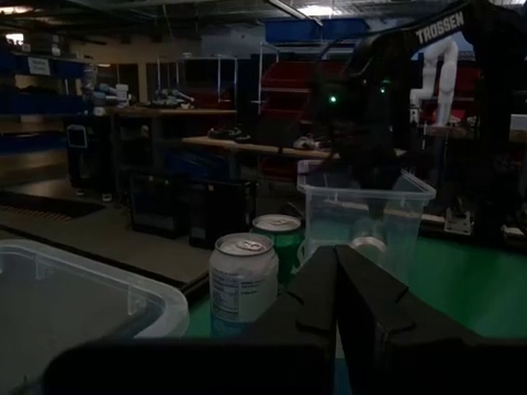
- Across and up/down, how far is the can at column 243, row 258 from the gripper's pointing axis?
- 5.9 cm to the left; 9.7 cm down
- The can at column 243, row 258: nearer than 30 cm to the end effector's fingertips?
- yes
